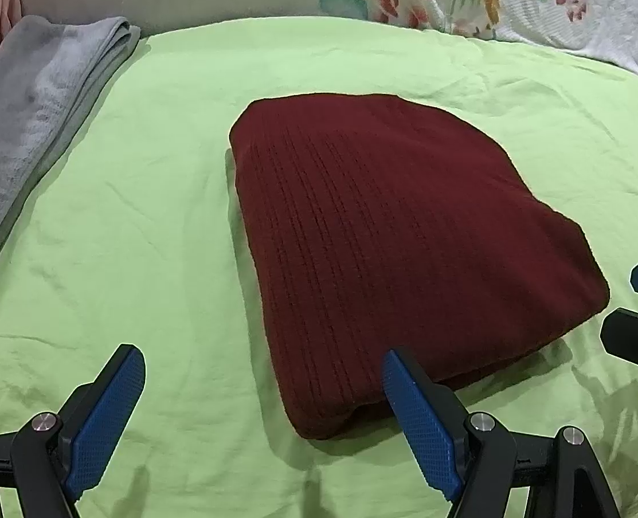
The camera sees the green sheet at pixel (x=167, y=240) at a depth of 26.3 centimeters.
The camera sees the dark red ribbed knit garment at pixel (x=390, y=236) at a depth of 18.5 centimeters.
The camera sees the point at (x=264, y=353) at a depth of 21.3 centimeters.
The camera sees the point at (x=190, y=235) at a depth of 26.7 centimeters.
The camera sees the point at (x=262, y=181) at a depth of 22.4 centimeters.
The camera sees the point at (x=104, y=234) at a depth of 26.4 centimeters.
